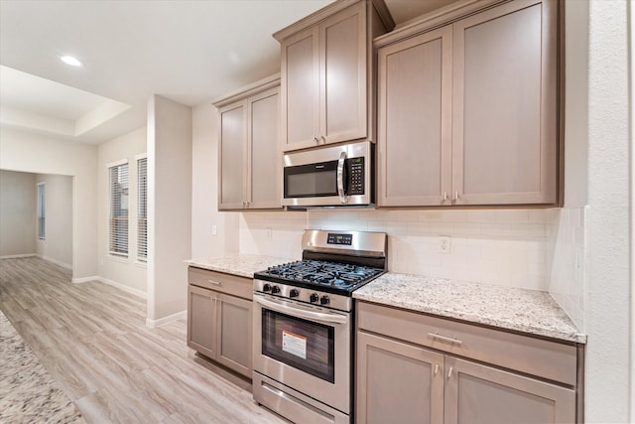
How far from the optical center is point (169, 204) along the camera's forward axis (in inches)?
137

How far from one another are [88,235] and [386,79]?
659 centimetres

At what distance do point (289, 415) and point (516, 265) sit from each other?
1.75 metres

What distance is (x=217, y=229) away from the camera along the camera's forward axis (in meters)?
3.40

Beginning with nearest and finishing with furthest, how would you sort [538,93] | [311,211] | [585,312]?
1. [585,312]
2. [538,93]
3. [311,211]

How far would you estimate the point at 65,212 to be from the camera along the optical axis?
7.14 metres

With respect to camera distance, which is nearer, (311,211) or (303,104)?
(303,104)

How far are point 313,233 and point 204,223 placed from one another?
5.84 ft

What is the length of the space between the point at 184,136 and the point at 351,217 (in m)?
2.66

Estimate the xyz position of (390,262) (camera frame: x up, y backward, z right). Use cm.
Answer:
(-39, -215, 56)

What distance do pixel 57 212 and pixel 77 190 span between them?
292 cm

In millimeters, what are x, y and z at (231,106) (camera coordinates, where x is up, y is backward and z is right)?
(1027, -2711, -838)

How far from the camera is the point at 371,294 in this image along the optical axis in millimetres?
1572

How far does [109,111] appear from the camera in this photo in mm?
4203

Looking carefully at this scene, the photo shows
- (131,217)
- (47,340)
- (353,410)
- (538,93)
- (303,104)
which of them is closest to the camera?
(538,93)

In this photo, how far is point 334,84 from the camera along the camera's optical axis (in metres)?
1.95

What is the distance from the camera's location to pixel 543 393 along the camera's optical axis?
1151 millimetres

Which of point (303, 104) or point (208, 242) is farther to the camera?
point (208, 242)

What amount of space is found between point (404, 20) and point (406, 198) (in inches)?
55.9

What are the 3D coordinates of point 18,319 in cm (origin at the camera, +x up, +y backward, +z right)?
(-141, -365, -394)

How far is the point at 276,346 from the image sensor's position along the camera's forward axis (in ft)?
6.32

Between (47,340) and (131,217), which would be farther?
(131,217)

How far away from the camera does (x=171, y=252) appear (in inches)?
138
